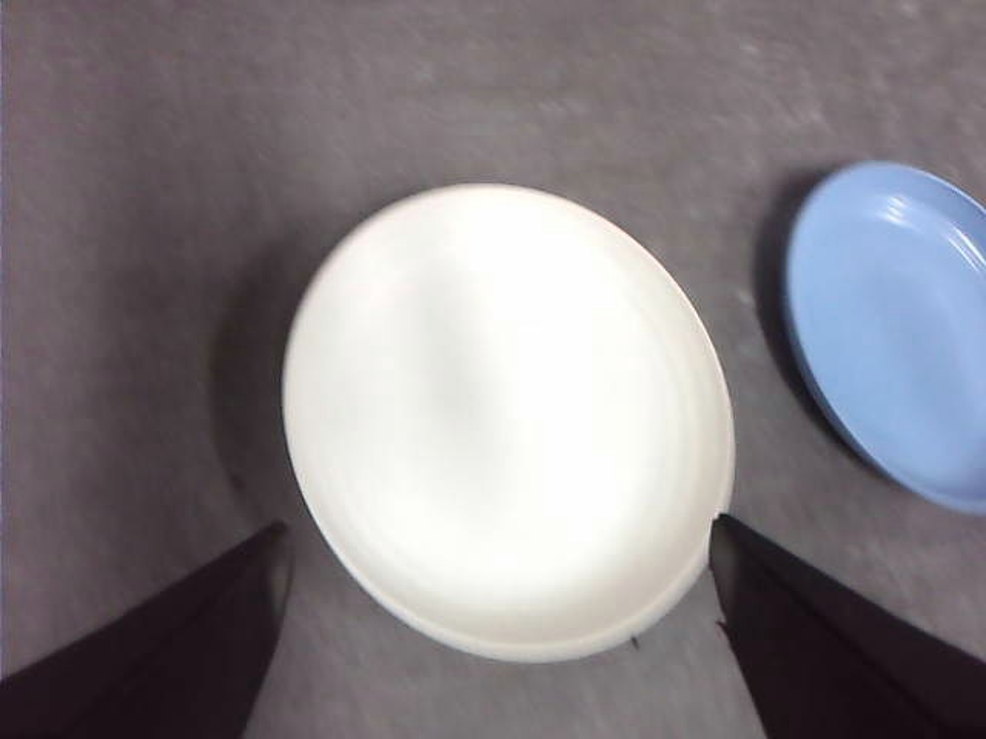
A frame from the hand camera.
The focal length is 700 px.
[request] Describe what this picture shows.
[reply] A white round dish sits between two dark gripper fingers on a grey surface, with a blue dish partly in view on the right.
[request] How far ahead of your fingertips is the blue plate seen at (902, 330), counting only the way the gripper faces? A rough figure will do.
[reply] 288 millimetres
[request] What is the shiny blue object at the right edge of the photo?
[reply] A plate or shallow dish
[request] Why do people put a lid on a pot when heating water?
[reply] It keeps the heat in so the water boils faster.
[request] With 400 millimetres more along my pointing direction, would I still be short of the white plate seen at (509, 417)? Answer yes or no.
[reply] no
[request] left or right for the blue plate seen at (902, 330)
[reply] right
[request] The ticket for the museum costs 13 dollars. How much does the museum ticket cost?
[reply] 13 dollars
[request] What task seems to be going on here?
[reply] The gripper seems to be reaching for or handling a white dish.
